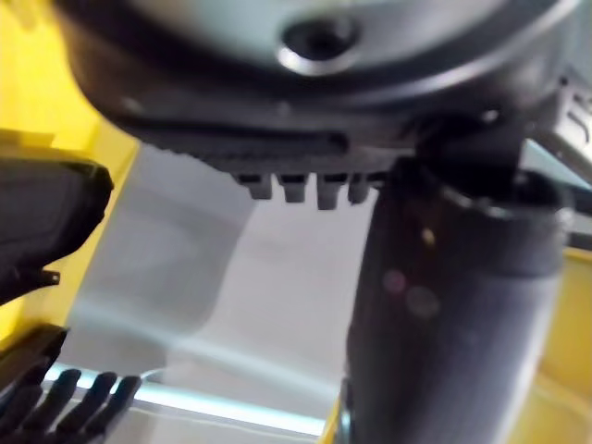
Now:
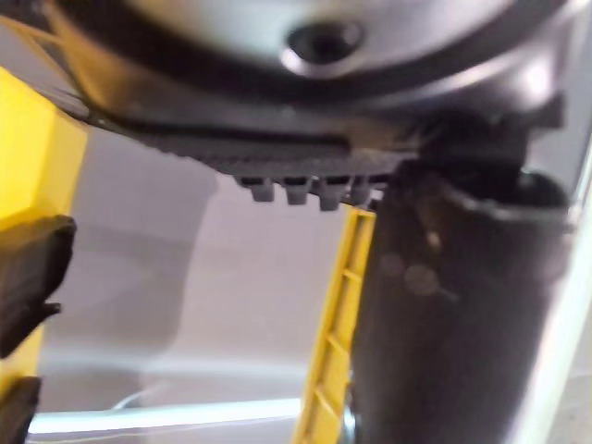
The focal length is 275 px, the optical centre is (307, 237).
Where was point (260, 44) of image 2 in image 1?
moved
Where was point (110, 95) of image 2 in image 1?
moved
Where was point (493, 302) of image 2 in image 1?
moved
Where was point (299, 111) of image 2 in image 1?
moved
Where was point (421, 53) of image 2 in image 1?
moved
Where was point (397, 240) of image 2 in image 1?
on the gripper
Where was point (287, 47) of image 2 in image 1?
moved
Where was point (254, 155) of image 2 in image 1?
on the gripper
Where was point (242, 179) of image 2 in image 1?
on the gripper
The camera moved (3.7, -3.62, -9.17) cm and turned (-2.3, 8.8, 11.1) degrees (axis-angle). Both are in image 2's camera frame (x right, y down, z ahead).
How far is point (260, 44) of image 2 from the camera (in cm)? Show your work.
In image 1: it moved, so can't triangulate
Depth by eye ≈ 4.4 cm
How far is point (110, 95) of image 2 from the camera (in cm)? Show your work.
In image 1: it moved, so can't triangulate
Depth by eye ≈ 4.9 cm
